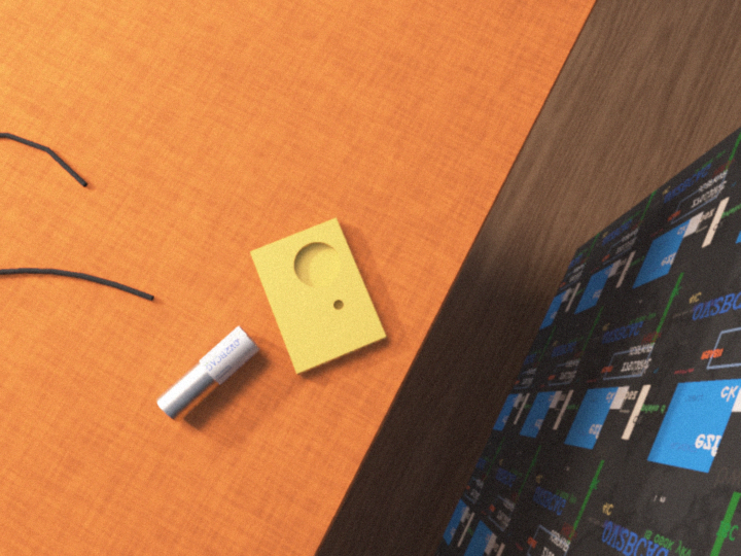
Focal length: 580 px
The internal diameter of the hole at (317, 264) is 0.03 metres.
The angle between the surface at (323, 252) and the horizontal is 0 deg.
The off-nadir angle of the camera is 12 deg.
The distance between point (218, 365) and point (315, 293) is 0.08 metres.
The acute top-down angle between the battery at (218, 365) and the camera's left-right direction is 43 deg.
